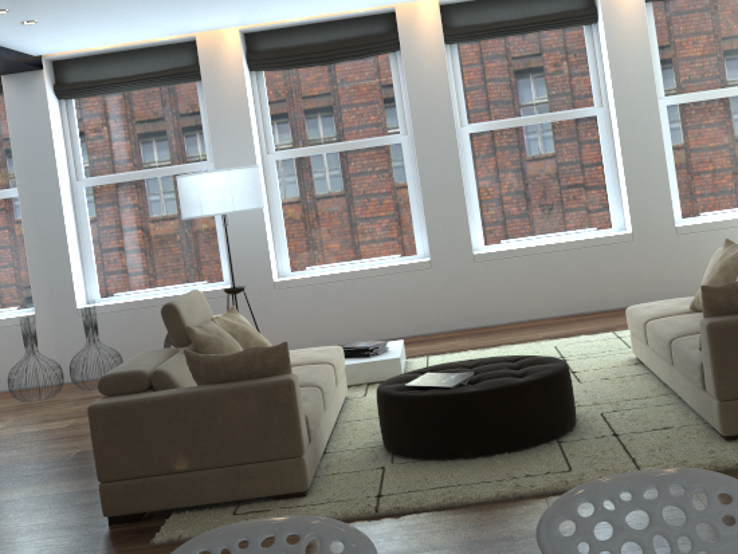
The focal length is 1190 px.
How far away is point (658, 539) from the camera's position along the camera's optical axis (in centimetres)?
446

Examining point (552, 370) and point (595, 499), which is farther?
point (552, 370)

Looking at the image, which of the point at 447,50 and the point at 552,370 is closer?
the point at 552,370

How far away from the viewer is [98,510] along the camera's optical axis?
6.16 m

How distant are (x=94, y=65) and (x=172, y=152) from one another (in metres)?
1.09

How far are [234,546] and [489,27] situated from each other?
29.7ft

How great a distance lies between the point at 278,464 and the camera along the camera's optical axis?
5729 millimetres

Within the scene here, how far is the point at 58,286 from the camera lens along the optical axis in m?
11.1

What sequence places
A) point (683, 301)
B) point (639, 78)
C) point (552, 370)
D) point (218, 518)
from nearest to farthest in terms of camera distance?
point (218, 518), point (552, 370), point (683, 301), point (639, 78)

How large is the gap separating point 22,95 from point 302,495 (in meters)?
6.49

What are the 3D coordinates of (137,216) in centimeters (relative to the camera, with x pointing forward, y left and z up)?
(1129, 219, 58)

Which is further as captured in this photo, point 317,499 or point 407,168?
point 407,168

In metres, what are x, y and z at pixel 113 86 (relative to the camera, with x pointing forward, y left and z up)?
(11.08, 2.39, 1.78)

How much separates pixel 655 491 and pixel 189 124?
23.6 ft

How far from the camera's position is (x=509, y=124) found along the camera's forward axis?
11.0m

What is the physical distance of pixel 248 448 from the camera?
18.8ft

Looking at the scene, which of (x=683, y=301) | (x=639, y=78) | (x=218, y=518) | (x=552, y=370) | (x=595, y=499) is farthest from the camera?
(x=639, y=78)

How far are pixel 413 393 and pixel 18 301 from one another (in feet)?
20.9

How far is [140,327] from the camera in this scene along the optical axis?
1104 centimetres

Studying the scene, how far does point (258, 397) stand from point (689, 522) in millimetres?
3643

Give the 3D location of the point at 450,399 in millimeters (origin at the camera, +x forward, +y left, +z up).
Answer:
(5987, -406, -605)

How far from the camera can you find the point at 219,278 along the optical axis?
37.1 feet

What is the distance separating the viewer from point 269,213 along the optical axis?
1118 centimetres
